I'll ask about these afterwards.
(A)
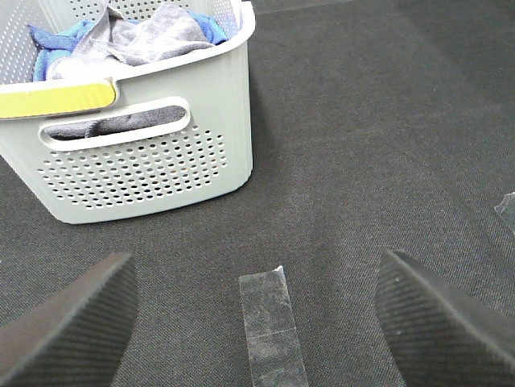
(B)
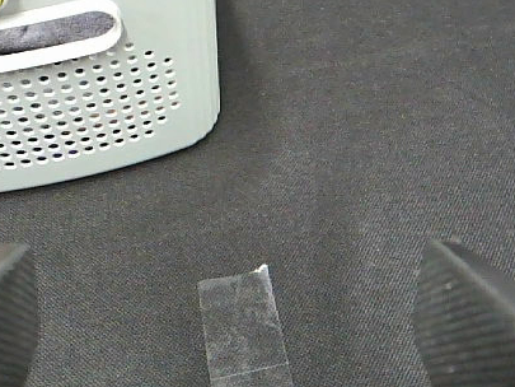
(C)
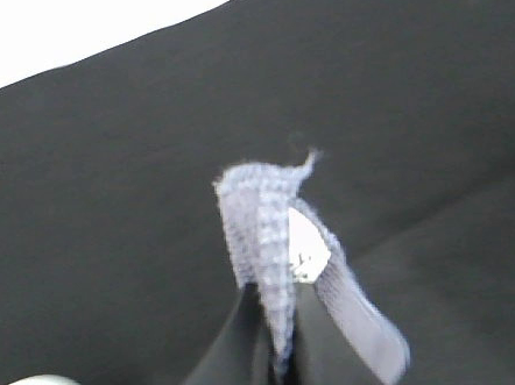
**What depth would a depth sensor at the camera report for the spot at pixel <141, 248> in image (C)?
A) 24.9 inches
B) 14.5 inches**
A)

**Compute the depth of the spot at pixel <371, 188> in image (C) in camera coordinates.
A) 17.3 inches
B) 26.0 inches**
B)

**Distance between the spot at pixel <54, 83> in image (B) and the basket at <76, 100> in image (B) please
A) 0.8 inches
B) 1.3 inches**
A)

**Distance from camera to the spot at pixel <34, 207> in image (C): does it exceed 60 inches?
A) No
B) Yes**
A)

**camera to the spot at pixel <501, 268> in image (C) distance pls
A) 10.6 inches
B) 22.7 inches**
B)

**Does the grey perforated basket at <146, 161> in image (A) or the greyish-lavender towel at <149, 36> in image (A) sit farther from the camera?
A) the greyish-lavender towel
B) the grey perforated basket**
A)

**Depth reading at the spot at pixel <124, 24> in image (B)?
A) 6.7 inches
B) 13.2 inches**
B)

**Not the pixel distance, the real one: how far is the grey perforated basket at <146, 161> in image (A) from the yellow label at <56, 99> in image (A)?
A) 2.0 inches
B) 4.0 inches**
B)

